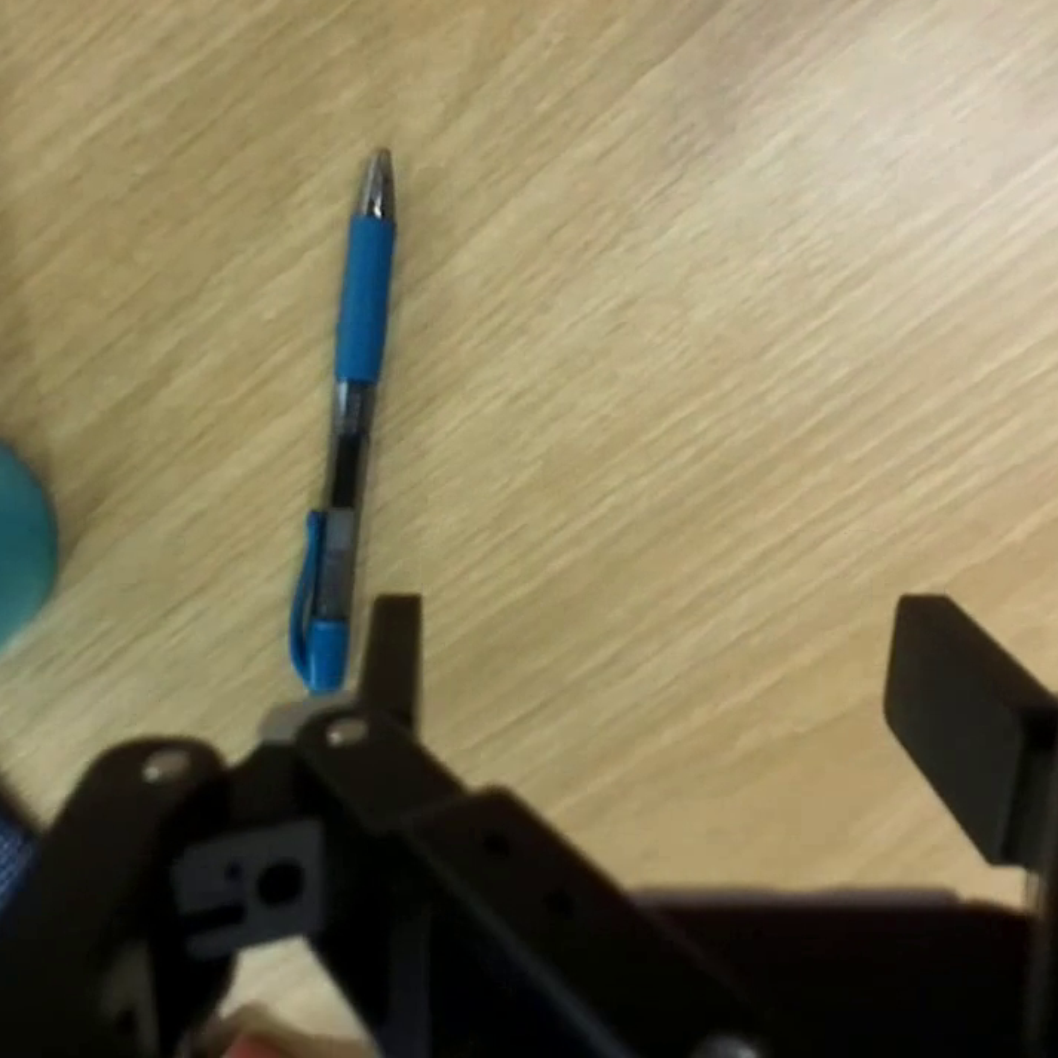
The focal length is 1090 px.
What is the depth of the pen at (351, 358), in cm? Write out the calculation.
Actual size: about 13.2 cm
Opposite edges: (313, 691), (375, 152)
Apparent size = sqrt((375 - 313)^2 + (691 - 152)^2) = 543 px
Depth = focal length * actual size / apparent size = 1090 * 13.2 / 543 = 26.5 cm
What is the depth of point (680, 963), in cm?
7.7
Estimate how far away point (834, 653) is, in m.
0.27
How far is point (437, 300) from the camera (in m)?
0.26
